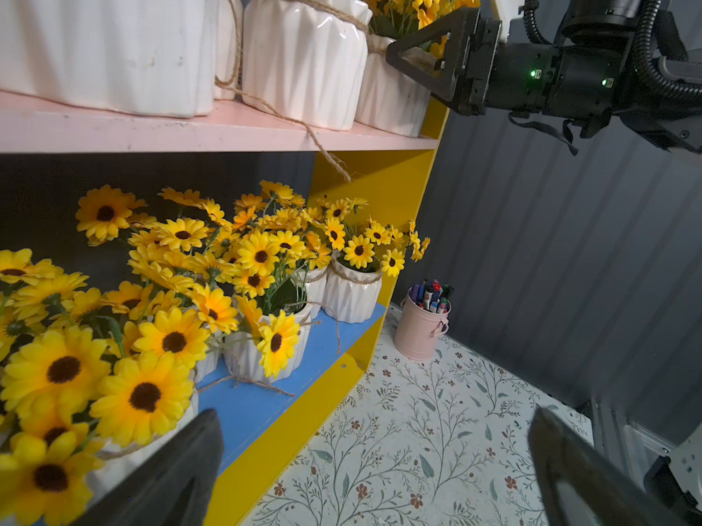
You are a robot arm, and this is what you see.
The separation between the fingertips and the blue board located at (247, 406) measures twenty-eight centimetres.
